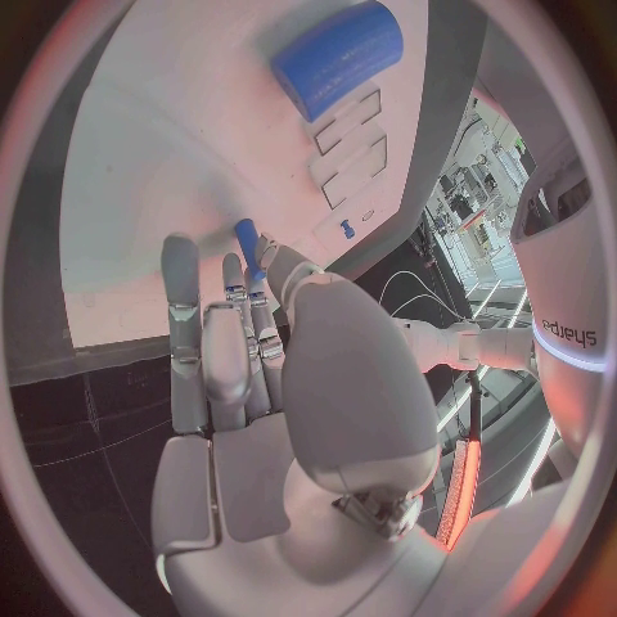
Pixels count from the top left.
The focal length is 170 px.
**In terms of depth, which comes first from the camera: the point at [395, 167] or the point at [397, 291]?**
point at [395, 167]

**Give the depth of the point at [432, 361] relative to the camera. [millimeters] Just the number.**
356

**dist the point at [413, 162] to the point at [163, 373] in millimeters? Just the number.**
977

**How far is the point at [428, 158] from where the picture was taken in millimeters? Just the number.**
193

